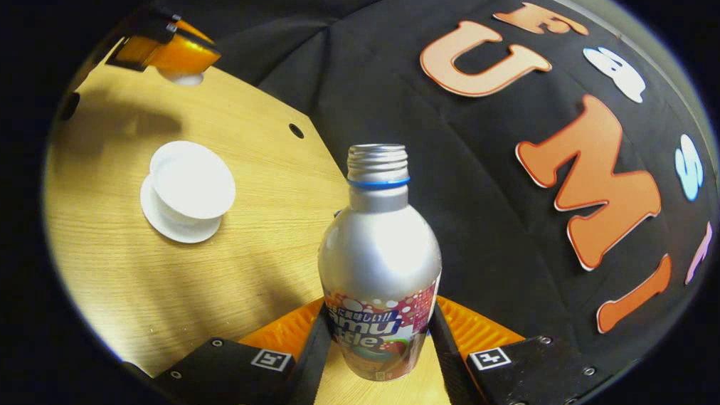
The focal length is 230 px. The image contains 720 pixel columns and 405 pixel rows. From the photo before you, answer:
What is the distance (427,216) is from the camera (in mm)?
535

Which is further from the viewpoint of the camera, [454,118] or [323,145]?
[323,145]

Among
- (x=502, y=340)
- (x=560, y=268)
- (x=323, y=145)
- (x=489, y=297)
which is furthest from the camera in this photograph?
(x=323, y=145)

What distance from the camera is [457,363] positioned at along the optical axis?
66 mm

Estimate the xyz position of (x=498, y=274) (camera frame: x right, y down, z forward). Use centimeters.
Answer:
(31.9, 19.4, 43.7)

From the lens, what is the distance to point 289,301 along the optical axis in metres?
0.246

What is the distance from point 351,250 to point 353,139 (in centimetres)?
58.4

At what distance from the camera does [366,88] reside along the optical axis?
1.951 feet

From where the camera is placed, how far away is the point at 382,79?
1.865 feet

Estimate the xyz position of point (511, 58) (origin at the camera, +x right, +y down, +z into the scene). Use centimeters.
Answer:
(38.1, -42.6, 37.5)

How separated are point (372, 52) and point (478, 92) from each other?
0.370 m

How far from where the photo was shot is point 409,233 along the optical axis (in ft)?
0.311

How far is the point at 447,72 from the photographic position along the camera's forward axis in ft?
1.546

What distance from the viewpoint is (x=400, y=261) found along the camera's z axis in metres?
0.089

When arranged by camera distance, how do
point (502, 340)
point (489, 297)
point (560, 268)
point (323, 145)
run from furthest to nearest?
point (323, 145), point (489, 297), point (560, 268), point (502, 340)

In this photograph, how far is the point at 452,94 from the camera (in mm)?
469

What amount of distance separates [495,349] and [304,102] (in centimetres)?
85.3

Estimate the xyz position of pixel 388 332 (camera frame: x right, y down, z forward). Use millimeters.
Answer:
(12, 73, 95)

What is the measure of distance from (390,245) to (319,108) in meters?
0.732

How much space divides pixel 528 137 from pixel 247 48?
0.846m

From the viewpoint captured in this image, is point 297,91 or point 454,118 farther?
point 297,91

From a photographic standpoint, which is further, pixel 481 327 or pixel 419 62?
pixel 419 62

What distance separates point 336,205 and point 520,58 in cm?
64.3
